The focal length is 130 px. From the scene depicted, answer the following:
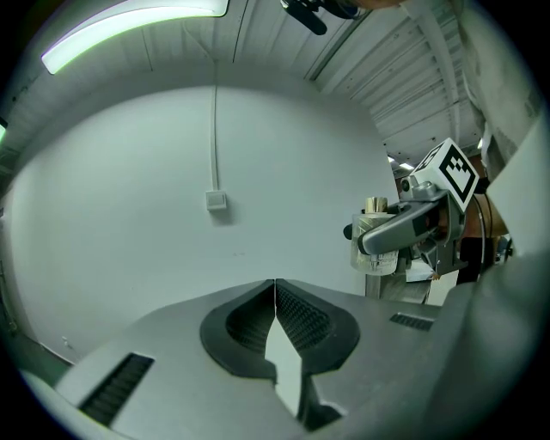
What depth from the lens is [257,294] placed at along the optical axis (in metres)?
0.08

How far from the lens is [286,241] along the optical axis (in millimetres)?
688

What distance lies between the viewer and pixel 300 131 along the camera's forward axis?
0.79 metres

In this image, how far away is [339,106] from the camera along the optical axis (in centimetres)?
102.8

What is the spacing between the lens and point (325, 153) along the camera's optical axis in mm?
849

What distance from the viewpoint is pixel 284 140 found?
2.415ft

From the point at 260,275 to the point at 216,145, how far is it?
0.71 meters

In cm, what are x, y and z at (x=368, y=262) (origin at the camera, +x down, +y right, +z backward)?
(5.0, 10.6, -12.6)

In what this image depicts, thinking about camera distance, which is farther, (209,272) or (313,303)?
(209,272)

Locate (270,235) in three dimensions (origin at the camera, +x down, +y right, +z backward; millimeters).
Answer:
(83, -26, -659)

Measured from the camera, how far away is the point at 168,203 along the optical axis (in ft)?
1.64

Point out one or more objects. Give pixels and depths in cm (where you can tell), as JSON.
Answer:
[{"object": "wall box", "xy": [215, 200], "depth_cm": 53.9}, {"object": "held jar", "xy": [376, 257]}]

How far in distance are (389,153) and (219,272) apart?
4707 mm

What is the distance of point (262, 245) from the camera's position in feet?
2.10

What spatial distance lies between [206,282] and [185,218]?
1.026 feet

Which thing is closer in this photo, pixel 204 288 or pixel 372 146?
pixel 204 288

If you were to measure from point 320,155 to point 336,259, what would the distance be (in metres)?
0.73

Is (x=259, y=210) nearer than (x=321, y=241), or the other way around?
(x=259, y=210)
